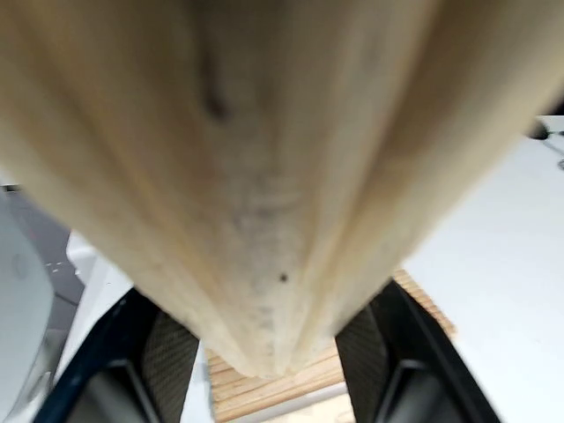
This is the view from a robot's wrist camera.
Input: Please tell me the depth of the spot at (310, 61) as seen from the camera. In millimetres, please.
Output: Roughly 52 mm
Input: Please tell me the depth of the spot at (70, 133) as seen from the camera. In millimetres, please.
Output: Roughly 63 mm
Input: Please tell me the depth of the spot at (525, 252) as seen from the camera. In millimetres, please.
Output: Roughly 366 mm
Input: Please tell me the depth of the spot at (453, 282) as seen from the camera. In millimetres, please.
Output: Roughly 328 mm
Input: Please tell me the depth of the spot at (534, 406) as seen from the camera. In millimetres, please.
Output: Roughly 229 mm
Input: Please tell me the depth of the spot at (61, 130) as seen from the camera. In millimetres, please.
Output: Roughly 63 mm
